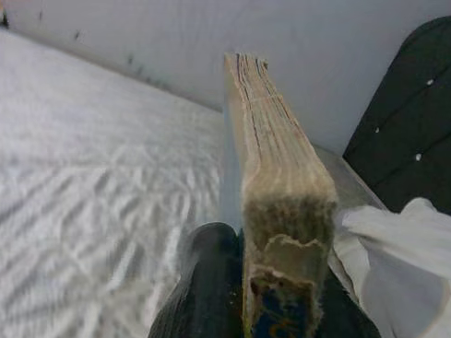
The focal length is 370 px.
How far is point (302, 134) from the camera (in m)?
0.085
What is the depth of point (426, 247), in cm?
51.4
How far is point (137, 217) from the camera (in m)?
0.555
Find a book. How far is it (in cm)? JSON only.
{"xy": [274, 165], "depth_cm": 6.9}
